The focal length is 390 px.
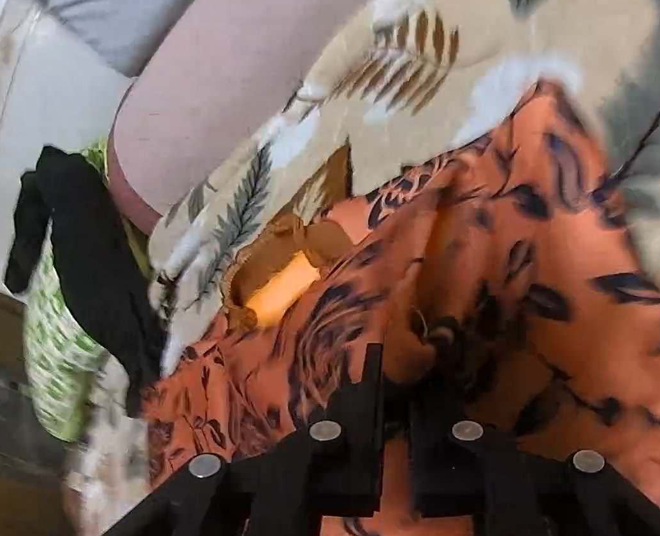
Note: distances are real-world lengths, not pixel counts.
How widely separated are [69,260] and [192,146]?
0.262 meters

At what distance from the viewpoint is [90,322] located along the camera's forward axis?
0.485 meters

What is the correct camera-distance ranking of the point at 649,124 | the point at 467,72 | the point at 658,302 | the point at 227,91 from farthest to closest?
the point at 227,91 → the point at 467,72 → the point at 649,124 → the point at 658,302

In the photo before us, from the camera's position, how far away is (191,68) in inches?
15.90

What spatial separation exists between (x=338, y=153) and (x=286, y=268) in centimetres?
11.1

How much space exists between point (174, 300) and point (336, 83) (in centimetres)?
33.0

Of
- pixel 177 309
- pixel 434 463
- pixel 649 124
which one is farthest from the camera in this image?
pixel 177 309

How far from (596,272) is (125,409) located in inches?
22.77

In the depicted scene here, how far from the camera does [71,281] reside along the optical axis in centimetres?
48.4

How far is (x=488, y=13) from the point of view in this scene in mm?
248

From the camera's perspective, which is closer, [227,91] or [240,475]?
[240,475]

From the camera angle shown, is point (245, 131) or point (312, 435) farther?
point (245, 131)

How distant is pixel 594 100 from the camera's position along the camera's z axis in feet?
0.548

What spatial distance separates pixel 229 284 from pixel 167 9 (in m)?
0.409

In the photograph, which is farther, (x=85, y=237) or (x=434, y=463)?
(x=85, y=237)

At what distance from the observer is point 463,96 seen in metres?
0.246

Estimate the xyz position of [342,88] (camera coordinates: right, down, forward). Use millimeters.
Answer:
(8, -168, 341)

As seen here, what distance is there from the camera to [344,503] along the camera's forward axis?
2.61 inches

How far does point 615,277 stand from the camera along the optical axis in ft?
0.377

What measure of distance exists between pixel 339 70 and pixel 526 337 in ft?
1.011

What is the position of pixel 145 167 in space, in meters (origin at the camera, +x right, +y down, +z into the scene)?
(-0.261, -0.133, 0.491)

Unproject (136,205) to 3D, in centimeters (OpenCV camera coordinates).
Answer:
(-29.6, -8.8, 53.6)

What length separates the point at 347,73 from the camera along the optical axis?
34.1 cm
